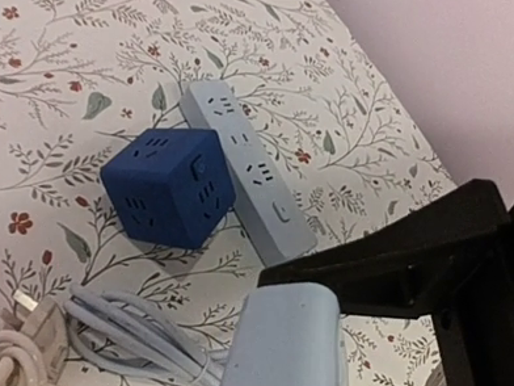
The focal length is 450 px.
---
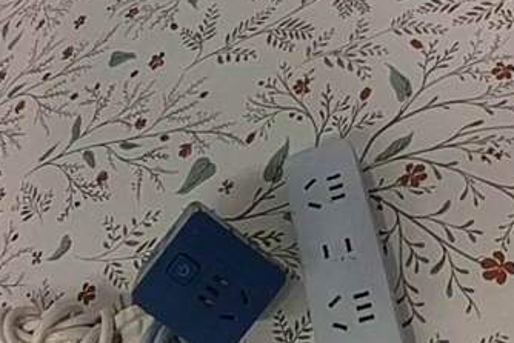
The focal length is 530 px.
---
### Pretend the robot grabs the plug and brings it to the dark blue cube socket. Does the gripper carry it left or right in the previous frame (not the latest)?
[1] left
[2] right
[2] right

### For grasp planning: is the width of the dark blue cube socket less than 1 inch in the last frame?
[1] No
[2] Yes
[1] No

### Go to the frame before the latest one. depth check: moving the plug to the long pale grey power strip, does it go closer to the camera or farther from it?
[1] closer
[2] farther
[2] farther

